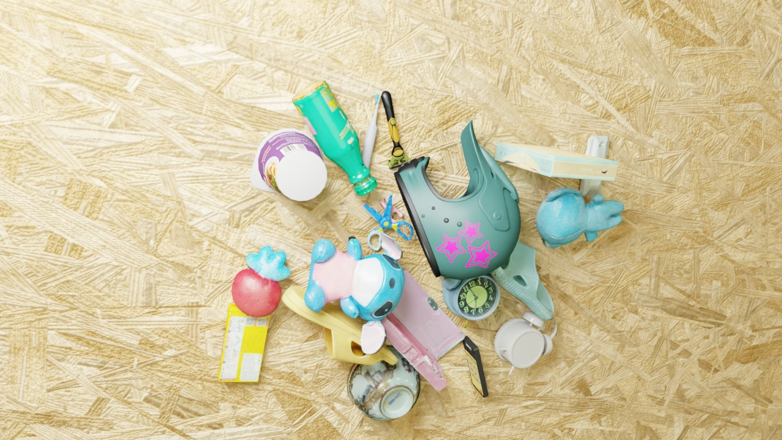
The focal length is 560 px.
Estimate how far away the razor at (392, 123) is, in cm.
103.9
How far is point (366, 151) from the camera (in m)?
1.023
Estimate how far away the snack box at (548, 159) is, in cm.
107.0
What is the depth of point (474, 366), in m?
1.234
